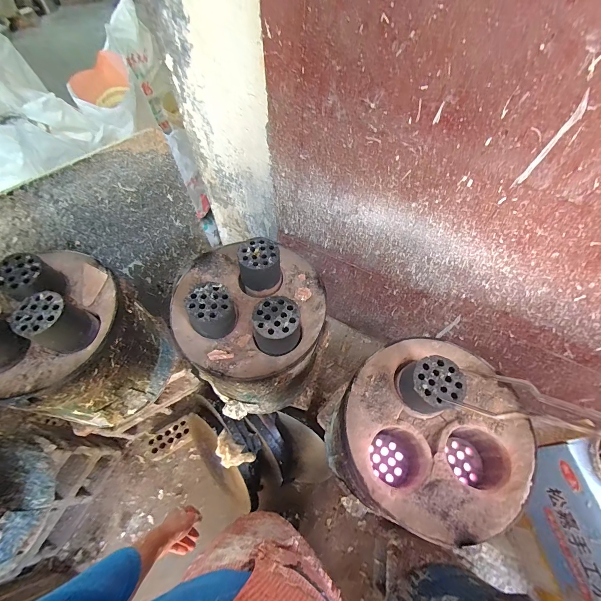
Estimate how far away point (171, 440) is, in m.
1.235
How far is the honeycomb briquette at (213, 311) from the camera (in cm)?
69.2
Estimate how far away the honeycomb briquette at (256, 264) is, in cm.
75.6
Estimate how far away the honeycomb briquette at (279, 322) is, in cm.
67.1
